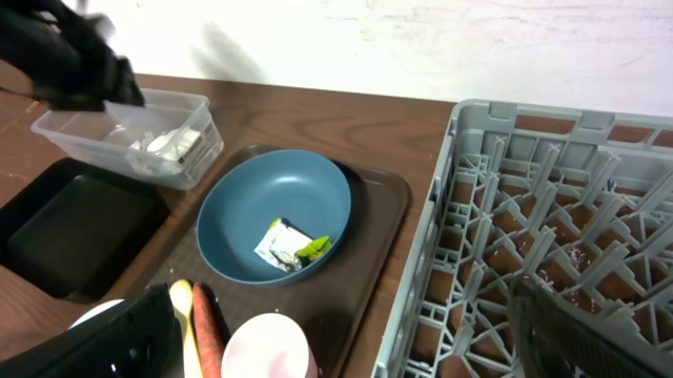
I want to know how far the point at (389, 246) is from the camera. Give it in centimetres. 41.9cm
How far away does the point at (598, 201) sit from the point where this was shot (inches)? 15.8in
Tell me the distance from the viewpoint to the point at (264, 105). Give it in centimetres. 66.4cm
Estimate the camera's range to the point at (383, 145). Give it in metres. 0.536m
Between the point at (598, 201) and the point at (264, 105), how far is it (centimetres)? 54.9cm
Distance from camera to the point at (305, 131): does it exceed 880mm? no
